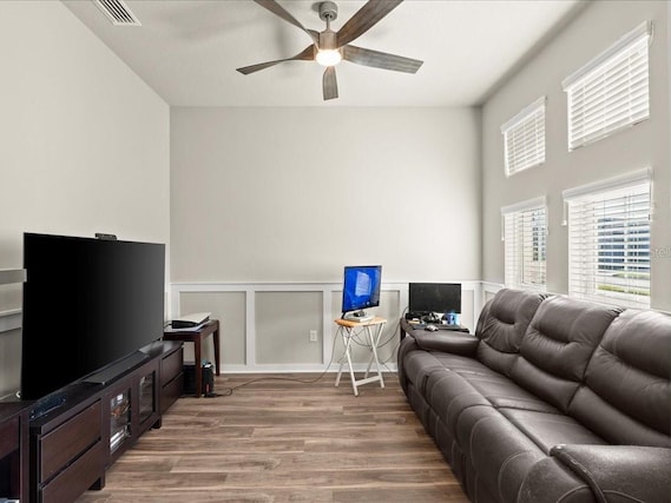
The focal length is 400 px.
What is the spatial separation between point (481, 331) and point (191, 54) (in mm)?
3303

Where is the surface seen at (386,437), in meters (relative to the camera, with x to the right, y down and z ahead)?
(0.36, 1.33, 2.87)

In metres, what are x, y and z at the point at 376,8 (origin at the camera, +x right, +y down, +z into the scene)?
(0.23, -1.37, 2.27)

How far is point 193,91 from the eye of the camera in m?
3.97

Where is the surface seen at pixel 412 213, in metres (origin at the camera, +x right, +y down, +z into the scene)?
(0.85, -0.42, 4.48)

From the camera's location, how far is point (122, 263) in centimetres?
261

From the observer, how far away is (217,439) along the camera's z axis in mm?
2856

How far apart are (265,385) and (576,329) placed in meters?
2.84

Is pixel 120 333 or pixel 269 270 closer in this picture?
pixel 120 333

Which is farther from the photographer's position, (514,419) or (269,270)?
(269,270)

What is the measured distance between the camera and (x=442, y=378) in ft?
8.63

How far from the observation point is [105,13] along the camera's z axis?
101 inches

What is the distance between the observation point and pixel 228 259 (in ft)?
14.4

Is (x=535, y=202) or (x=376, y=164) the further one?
(x=376, y=164)

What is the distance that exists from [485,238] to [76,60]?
158 inches

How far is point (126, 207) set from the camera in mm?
3439

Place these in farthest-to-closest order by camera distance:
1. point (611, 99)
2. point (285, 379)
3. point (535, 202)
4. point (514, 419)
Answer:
1. point (285, 379)
2. point (535, 202)
3. point (611, 99)
4. point (514, 419)

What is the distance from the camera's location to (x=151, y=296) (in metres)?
3.03

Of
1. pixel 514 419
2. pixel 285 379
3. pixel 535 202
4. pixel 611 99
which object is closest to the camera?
pixel 514 419

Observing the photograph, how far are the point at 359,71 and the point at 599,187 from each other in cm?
215

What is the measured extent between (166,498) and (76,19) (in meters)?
3.11

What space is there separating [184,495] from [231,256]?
2.57 metres

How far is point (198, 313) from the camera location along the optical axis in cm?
409
